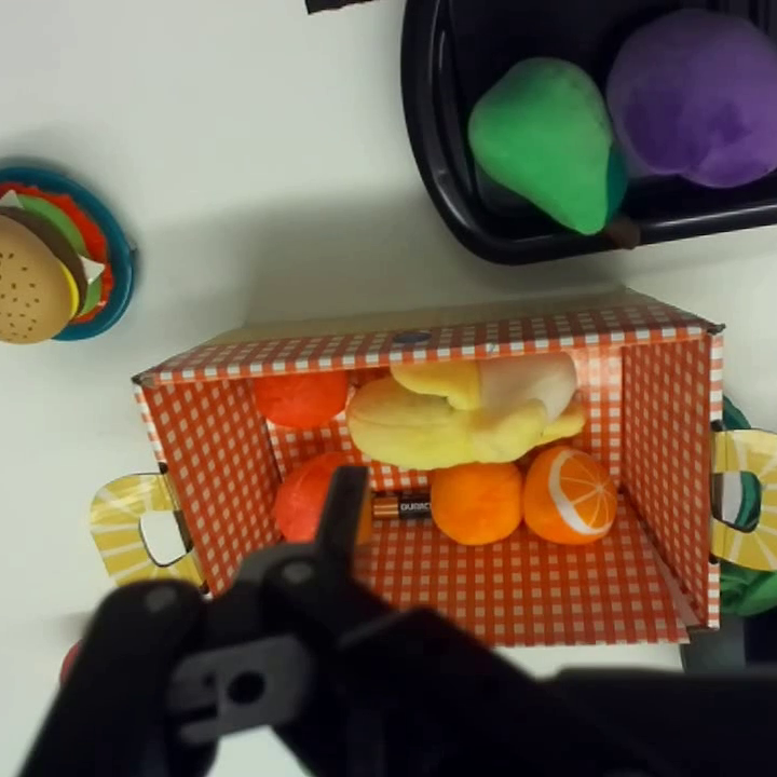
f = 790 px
Which way, right or left, should the box at pixel (622, 589) be shifted to be centred horizontally in the image? left
i want the box at pixel (622, 589) where the soft-looking fruit at pixel (569, 487) is. how far left/right, up/down and forward/back in camera terms? Report lengths in inches. Count right and down and forward as positive. [-1.1, -2.2, +0.1]
From this view, does the soft-looking fruit at pixel (569, 487) appear narrower than 0.89 in? no
